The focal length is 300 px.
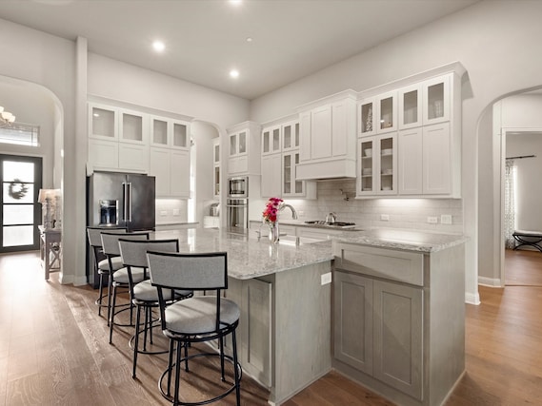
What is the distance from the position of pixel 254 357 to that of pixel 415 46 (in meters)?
4.30

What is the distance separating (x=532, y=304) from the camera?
3.68 m

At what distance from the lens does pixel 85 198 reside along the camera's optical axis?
464 centimetres

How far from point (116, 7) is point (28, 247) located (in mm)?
6701

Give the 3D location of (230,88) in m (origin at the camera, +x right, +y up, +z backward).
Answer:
(-0.83, 2.38, -6.29)

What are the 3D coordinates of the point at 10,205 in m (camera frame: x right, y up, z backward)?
(-6.34, -0.07, -7.39)

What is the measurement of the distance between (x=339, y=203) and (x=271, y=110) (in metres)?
2.65

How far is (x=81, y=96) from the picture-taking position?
4526mm

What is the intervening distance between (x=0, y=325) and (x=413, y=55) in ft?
18.9

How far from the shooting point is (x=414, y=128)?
3.77m

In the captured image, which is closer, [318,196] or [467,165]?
[467,165]

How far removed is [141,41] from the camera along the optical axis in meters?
4.45

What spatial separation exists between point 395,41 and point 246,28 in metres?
2.12

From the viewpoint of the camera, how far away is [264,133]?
615 cm

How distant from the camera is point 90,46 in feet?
15.1

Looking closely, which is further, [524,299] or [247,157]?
[247,157]

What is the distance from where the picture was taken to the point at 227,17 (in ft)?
12.7

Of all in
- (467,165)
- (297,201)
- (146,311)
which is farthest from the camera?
(297,201)

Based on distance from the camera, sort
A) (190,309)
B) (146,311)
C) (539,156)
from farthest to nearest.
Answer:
(539,156)
(146,311)
(190,309)

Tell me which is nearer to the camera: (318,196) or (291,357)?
(291,357)

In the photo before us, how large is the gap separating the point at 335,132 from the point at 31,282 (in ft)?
17.0

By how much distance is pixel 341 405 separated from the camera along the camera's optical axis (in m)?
1.85

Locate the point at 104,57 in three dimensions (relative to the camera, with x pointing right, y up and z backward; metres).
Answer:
(-2.71, 2.37, -4.92)
